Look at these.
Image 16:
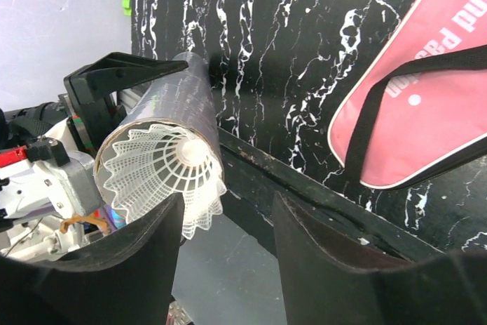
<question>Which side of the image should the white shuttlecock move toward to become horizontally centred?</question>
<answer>right</answer>
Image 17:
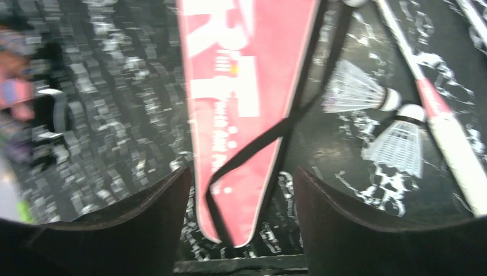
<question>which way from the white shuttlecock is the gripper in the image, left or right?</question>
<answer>left</answer>
